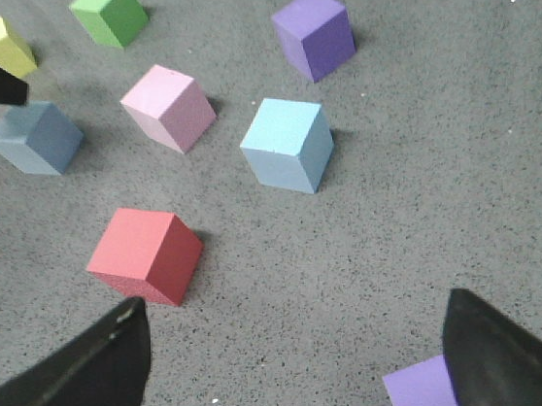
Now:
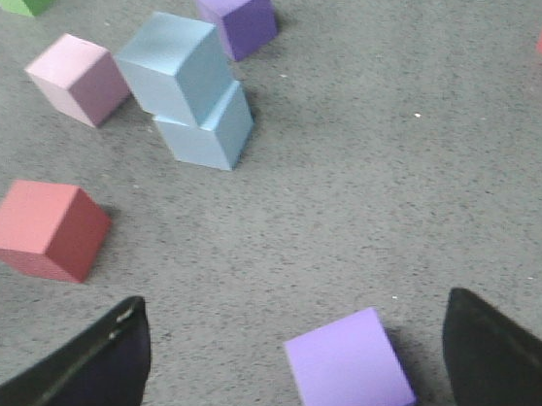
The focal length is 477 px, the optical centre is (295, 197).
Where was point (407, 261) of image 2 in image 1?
[507, 290]
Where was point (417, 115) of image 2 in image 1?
[509, 130]
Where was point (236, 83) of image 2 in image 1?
[317, 106]
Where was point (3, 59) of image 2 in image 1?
[97, 90]
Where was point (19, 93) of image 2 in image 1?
[114, 122]
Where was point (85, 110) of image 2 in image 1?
[175, 137]
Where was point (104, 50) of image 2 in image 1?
[190, 79]
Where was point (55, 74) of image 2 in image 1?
[148, 105]
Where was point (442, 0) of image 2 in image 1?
[530, 5]
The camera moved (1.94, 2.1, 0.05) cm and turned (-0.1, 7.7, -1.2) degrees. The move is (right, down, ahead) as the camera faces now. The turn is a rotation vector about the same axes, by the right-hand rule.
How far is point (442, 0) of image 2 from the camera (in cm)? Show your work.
Same point in image 1: (530, 5)
Lens distortion: small
Corrected for the turn = (530, 5) rotated by (0.1, -7.7, 1.2) degrees = (459, 19)
Disparity in y = 19 − 0 = 19 px
Pixels from centre = 19 − 197 = -178 px
Depth = (focal length × move down − pixels from centre × move ahead) ÷ disparity = (477 × 2.1 − (-178) × 0.05) ÷ 19 = (1001.7 − (-8.9)) ÷ 19 = 1010.6 ÷ 19 = 53.2 cm
